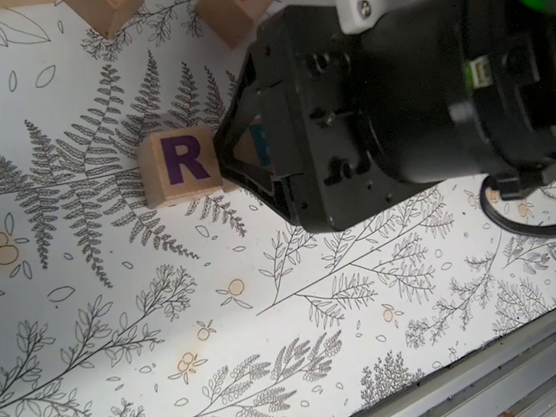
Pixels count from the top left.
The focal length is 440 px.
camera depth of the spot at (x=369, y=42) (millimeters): 140
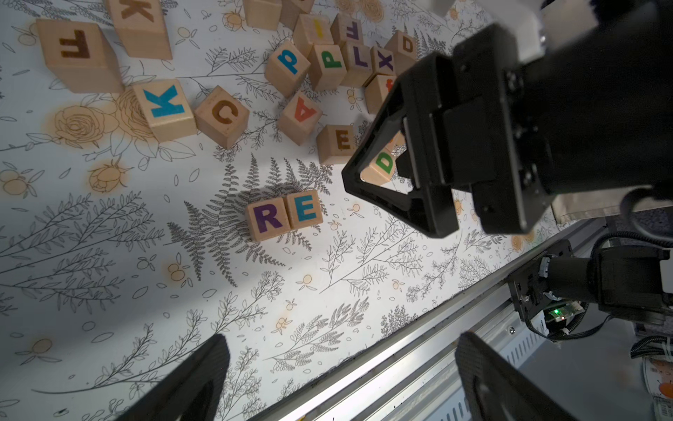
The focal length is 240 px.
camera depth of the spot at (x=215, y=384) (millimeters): 91
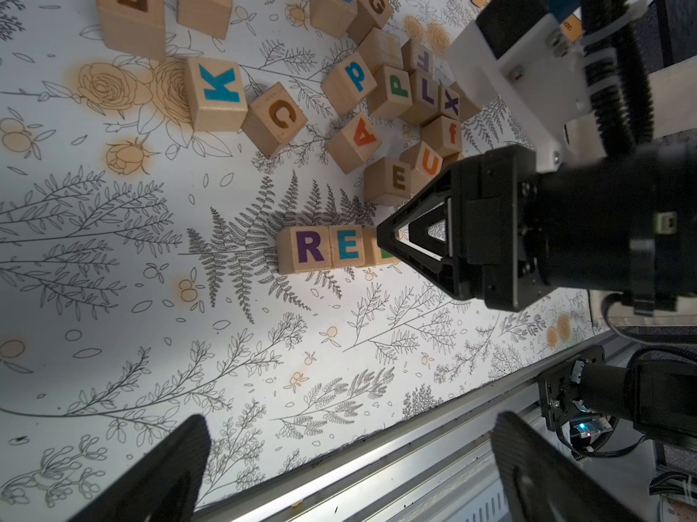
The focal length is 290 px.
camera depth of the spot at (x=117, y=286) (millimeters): 168
